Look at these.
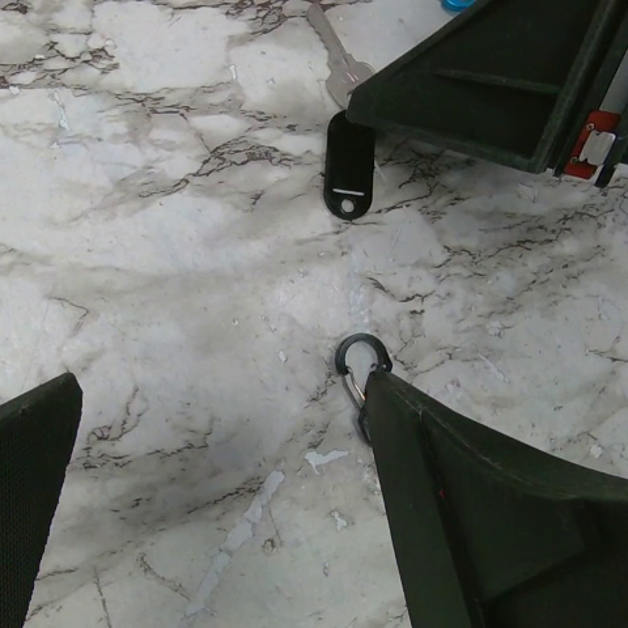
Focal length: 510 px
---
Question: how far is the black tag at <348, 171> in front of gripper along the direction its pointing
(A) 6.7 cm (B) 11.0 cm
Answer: (B)

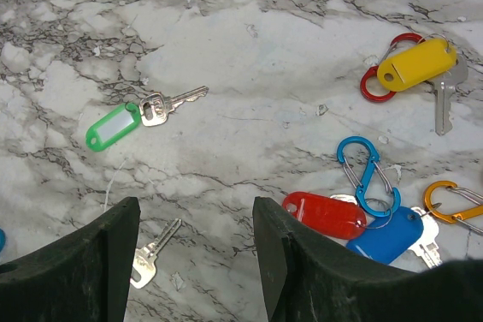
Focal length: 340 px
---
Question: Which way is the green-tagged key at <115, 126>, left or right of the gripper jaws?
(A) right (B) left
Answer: (B)

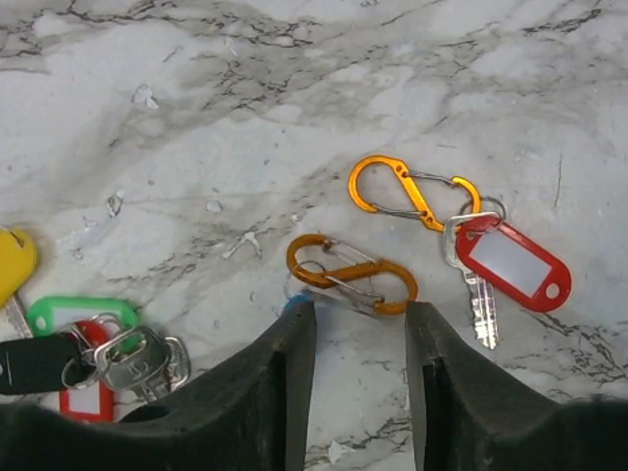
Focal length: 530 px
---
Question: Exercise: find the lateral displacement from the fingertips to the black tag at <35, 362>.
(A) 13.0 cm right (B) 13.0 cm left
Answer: (B)

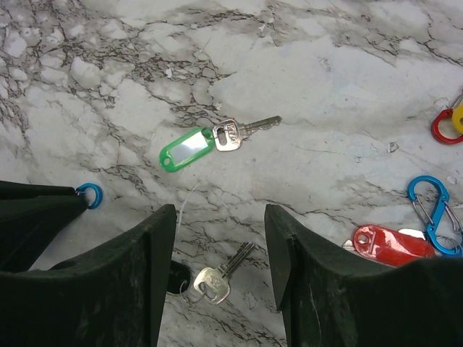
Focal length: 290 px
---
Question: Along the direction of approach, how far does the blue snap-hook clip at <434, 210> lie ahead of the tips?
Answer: 1.5 cm

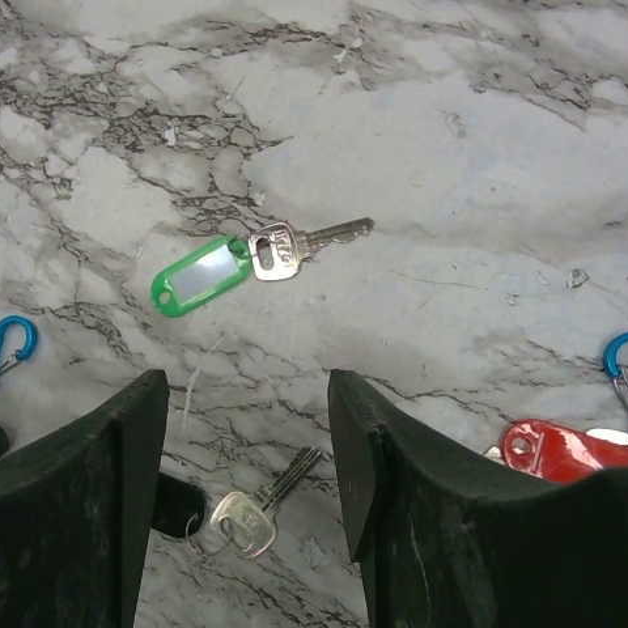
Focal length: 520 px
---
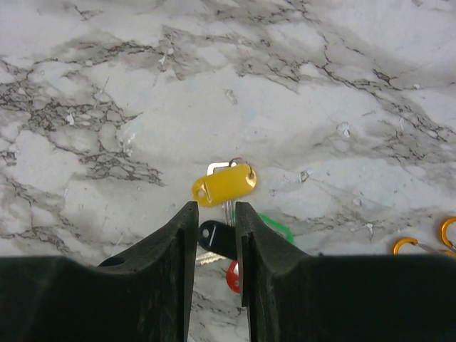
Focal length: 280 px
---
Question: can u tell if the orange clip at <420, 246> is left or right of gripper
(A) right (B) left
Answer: (A)

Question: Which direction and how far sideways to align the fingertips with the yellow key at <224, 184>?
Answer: 0.4 cm right

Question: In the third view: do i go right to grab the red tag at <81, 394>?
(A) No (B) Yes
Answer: (A)

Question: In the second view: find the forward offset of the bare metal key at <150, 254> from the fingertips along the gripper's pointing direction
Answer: 1.4 cm

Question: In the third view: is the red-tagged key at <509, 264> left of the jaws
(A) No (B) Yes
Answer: (A)

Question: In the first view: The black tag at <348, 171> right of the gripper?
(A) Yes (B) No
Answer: (A)

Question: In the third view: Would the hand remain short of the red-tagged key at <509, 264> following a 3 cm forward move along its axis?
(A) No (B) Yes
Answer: (B)

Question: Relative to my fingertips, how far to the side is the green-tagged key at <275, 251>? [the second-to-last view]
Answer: 1.0 cm right

